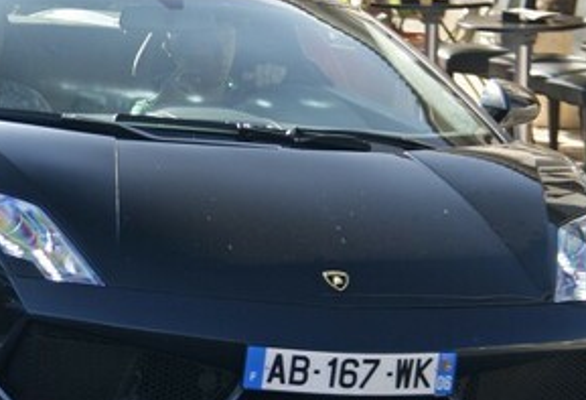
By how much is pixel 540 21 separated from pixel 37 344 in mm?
8387

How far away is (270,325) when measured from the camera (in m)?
7.21

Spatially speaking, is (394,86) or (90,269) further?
(394,86)

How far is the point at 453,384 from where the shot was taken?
24.1 feet

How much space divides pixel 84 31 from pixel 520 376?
1797 mm

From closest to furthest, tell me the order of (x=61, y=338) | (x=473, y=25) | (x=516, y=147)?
(x=61, y=338)
(x=516, y=147)
(x=473, y=25)

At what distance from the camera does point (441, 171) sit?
313 inches

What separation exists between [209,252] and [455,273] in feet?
2.07

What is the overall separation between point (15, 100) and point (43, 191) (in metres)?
0.75

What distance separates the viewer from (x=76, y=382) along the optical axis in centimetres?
723

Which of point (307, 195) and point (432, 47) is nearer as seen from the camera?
point (307, 195)

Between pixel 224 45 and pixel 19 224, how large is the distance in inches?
52.2

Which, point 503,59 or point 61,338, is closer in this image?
point 61,338

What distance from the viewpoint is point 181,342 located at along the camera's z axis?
23.5 feet

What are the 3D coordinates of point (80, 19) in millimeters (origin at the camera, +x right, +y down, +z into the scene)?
(-613, -520, 8557)

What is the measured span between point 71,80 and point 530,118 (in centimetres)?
157

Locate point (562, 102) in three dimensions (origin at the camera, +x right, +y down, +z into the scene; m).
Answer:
(1.54, -0.56, 17.09)

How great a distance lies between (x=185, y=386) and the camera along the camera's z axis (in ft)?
23.7

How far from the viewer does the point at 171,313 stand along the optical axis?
283 inches

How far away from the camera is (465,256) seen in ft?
24.8

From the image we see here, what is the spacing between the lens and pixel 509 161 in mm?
8233

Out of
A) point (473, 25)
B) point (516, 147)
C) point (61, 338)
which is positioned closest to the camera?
point (61, 338)

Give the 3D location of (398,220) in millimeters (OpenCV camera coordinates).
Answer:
(269, 52, 7613)
